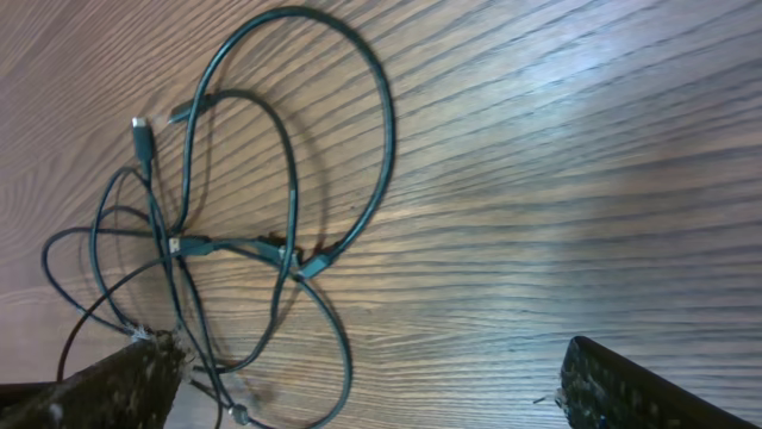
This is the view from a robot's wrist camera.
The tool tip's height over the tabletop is 4 inches.
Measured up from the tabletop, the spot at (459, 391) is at 0 inches.
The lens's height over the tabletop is 7 inches.
